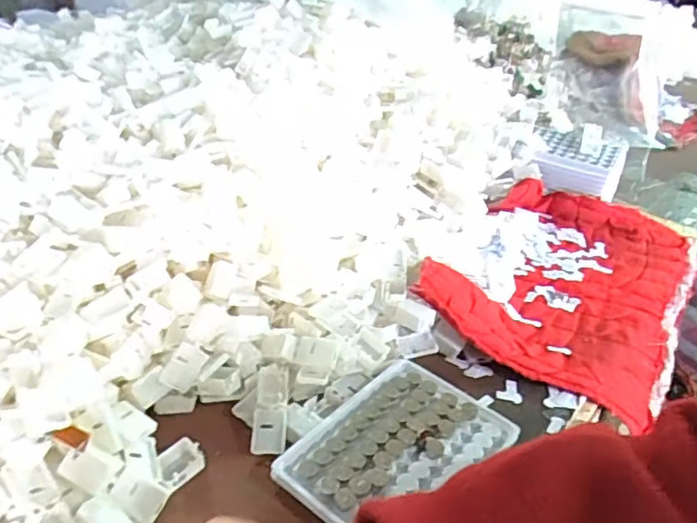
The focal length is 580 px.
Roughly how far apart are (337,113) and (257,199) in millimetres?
184

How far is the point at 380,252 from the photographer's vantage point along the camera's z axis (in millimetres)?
496

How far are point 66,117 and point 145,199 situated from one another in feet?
0.610

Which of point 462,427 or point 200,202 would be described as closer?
point 462,427

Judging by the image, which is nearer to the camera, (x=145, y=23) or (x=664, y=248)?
(x=664, y=248)

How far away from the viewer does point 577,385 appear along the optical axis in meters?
0.419

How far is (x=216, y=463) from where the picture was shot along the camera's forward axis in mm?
344

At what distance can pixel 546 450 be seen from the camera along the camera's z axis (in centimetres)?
24.6

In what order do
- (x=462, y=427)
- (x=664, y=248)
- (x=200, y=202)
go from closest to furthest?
(x=462, y=427)
(x=200, y=202)
(x=664, y=248)

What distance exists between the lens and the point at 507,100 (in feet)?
2.818

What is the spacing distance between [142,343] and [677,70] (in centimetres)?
129.9

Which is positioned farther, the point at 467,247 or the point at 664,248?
the point at 664,248

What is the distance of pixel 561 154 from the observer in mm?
653

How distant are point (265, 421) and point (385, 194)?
27.7 cm

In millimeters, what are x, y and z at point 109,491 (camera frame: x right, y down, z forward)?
(-123, 118, 301)

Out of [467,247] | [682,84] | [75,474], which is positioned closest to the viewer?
[75,474]

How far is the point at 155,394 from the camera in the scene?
0.354m

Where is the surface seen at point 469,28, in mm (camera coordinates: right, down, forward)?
(207, -398, 995)

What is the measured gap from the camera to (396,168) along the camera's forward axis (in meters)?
0.585

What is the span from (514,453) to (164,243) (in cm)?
27.1

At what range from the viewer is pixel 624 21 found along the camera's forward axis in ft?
4.062

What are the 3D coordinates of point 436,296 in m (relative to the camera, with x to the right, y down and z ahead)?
(0.064, 0.025, 0.425)

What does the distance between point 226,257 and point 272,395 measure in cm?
10.4
